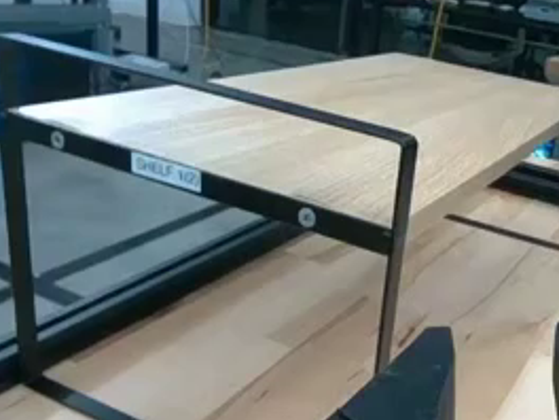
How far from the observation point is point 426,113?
0.427 metres

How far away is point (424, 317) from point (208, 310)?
5.87 inches

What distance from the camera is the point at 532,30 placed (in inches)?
117.95

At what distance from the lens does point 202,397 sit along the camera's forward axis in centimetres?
39.1

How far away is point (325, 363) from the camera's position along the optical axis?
0.424m

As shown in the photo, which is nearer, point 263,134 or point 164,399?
point 263,134

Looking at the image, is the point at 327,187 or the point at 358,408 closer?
the point at 358,408

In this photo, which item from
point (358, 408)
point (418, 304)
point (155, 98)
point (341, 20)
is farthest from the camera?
point (341, 20)

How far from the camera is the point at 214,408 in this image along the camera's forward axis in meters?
0.381

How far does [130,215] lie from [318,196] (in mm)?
2390

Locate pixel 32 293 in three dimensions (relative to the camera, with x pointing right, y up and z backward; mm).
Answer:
(-123, -44, -388)

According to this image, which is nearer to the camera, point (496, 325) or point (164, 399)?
point (164, 399)

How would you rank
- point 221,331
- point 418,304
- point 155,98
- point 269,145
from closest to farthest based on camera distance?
point 269,145 → point 155,98 → point 221,331 → point 418,304

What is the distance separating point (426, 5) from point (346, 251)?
316.1 cm

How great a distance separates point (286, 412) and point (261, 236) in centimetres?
20.7

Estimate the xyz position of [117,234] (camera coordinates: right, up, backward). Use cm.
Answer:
(-51.5, -8.3, -244.3)

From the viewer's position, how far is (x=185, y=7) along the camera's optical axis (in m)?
4.115

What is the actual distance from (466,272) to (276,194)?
326 millimetres

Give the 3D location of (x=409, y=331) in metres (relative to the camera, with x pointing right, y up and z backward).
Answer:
(0.089, -0.084, -0.463)

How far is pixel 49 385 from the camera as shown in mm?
400

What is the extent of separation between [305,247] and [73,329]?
21.0 cm

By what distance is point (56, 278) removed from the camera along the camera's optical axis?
2144mm

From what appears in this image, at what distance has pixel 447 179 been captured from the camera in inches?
12.23
